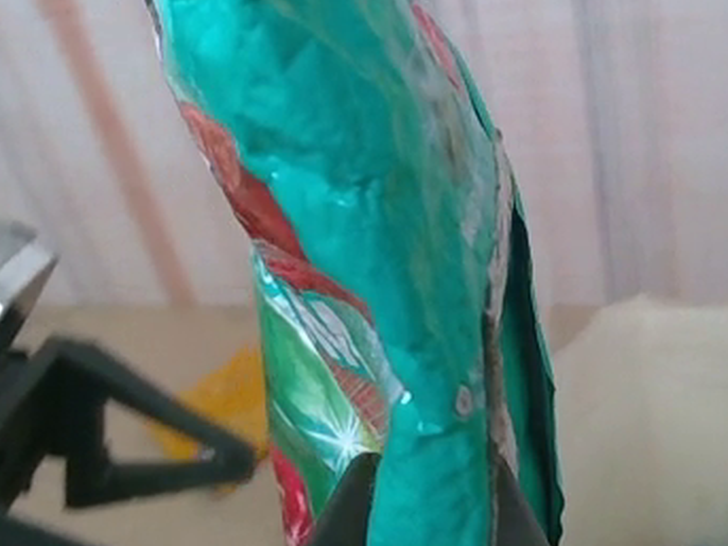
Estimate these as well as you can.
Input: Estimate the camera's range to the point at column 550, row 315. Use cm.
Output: 79.2 centimeters
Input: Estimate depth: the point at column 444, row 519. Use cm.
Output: 6.5 centimeters
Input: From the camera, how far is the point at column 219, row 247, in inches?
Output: 35.4 inches
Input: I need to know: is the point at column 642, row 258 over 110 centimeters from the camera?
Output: no
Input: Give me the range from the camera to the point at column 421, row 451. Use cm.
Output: 6.5 centimeters
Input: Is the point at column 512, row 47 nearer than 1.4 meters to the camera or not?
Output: yes
